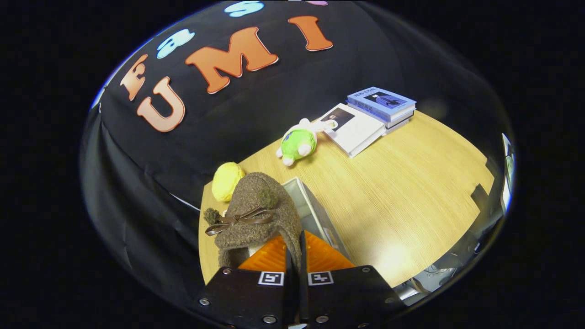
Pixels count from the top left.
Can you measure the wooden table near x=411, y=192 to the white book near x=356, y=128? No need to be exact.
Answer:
11 inches
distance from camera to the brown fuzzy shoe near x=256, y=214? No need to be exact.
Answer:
5 inches
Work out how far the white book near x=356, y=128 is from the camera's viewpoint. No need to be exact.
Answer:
18 inches
